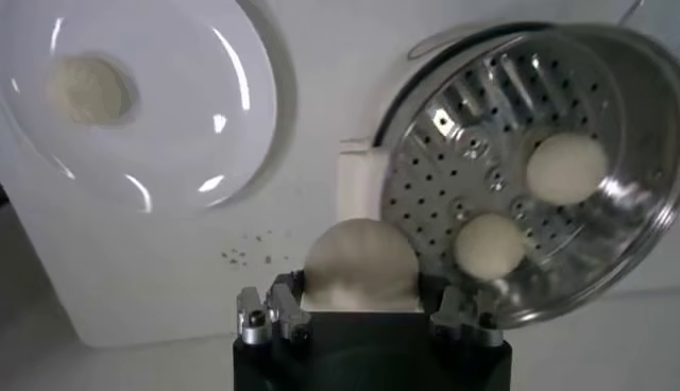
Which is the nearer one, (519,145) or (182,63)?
(519,145)

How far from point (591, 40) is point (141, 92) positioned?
488 mm

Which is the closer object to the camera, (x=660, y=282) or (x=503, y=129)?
(x=503, y=129)

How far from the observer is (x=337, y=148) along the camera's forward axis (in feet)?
1.645

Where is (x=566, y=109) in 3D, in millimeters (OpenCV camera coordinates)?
(230, -90, 356)

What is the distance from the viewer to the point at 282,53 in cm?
43.9

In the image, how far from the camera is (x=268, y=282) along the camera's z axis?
58.9 centimetres

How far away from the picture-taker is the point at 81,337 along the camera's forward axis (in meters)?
0.599

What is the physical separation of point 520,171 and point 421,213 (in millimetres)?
117

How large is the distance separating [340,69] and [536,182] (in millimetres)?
272

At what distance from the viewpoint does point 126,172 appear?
480 millimetres

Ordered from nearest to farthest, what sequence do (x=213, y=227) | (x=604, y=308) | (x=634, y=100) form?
(x=634, y=100), (x=213, y=227), (x=604, y=308)

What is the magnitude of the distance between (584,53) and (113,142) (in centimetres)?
55.7

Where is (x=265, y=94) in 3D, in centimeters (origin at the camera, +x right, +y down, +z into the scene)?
(-9.9, -12.9, 43.6)

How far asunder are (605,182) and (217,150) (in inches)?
19.02

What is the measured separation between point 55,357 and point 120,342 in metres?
0.101

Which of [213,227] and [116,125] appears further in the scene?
[213,227]

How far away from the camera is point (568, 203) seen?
370 millimetres

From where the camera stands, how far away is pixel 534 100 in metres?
0.349

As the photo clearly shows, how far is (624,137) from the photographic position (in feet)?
1.229

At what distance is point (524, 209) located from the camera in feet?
1.321

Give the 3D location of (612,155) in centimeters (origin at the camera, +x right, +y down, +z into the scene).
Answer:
(30.0, -4.6, 38.5)

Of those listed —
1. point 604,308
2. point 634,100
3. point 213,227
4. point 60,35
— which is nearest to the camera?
point 634,100
